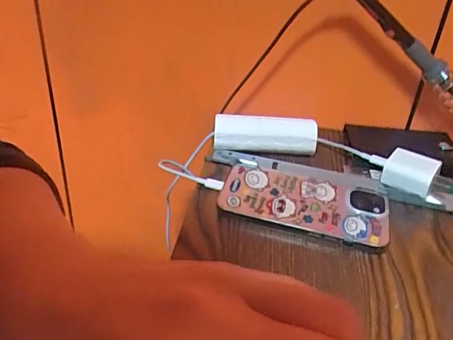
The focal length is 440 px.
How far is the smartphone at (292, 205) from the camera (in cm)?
37.9
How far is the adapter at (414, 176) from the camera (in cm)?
40.8
